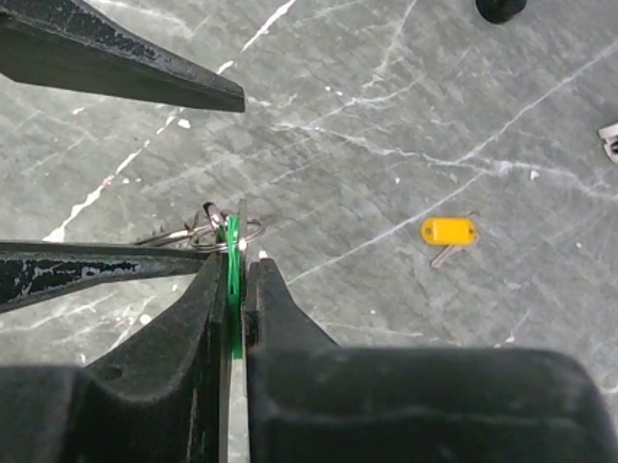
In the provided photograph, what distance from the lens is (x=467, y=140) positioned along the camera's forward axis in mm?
501

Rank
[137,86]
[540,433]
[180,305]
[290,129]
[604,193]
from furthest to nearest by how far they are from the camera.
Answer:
[604,193]
[290,129]
[137,86]
[180,305]
[540,433]

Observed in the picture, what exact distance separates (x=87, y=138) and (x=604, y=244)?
1.513 ft

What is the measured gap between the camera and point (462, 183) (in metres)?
0.49

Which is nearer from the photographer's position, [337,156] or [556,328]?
[337,156]

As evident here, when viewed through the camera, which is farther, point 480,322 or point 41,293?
point 480,322

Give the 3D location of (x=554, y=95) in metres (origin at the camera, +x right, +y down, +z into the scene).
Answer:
(0.230, -0.129, 0.544)

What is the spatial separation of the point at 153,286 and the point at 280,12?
0.776ft

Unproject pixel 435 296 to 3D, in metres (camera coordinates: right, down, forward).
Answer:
(0.101, 0.052, 0.472)

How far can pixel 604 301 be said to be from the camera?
1.764ft

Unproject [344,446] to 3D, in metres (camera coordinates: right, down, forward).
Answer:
(0.002, 0.013, 0.037)

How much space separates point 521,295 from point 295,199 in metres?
0.22

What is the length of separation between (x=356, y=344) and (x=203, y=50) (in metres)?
0.25

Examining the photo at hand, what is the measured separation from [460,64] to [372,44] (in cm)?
8.8

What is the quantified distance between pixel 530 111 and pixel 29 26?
0.49 m

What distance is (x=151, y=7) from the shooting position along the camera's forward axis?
1.336 ft

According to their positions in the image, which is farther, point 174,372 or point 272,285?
point 272,285

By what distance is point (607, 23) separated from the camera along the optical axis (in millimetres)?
581

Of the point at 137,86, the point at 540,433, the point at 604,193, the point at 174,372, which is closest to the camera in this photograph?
the point at 540,433

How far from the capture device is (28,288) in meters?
0.12

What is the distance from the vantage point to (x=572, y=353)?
1.700 ft

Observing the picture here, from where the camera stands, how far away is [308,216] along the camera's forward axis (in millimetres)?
437

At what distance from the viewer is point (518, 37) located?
53.6cm
